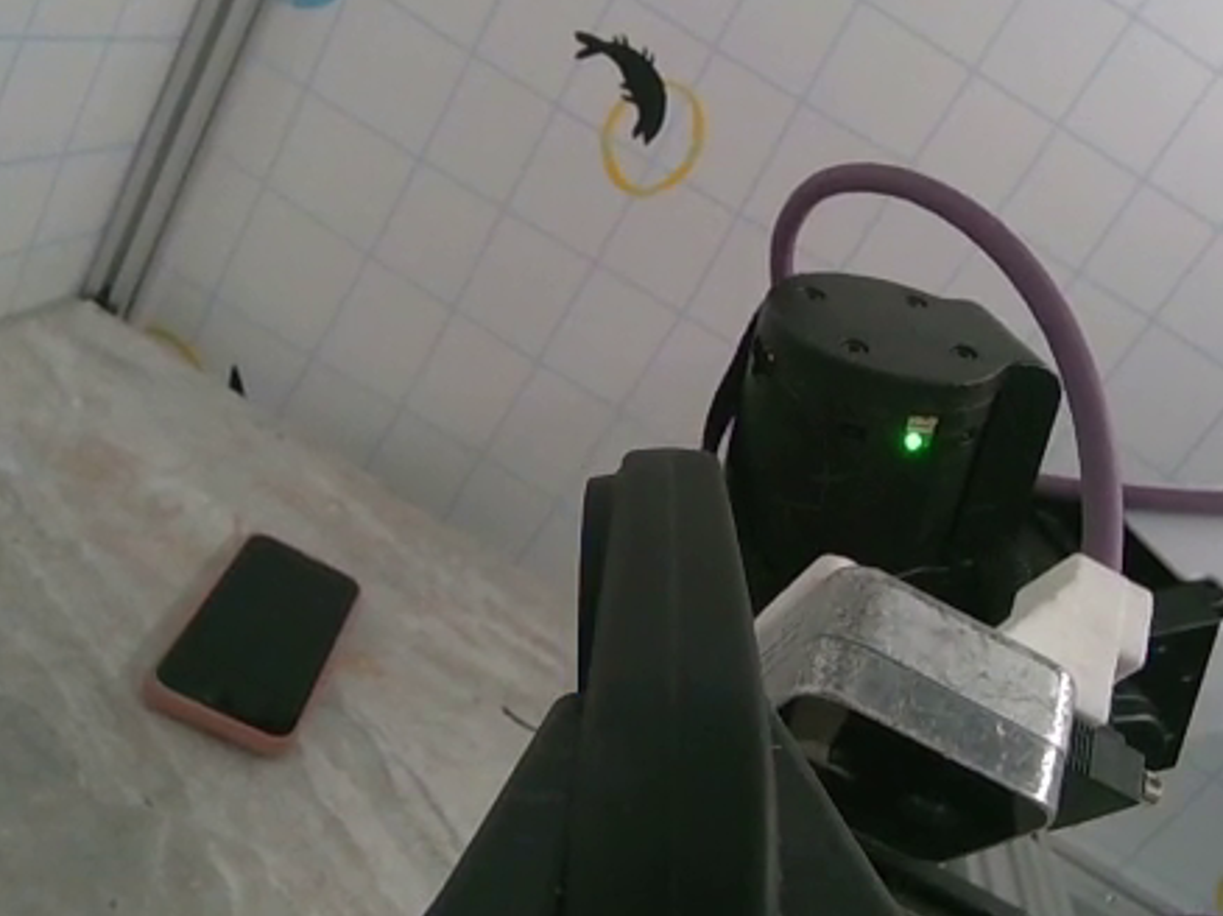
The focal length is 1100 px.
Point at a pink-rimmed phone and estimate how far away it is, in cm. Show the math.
Position in the image: (241, 668)
Endpoints: (195, 614), (322, 677)
Size in the image = sqrt((322 - 195)**2 + (677 - 614)**2) = 142 px
Actual size ~ 7.0 cm
Depth = focal length * actual size / size in the image = 1100 * 7.0 / 142 = 54.2 cm
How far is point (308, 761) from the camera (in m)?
0.521
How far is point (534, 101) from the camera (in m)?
0.747
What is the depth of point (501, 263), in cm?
78.2
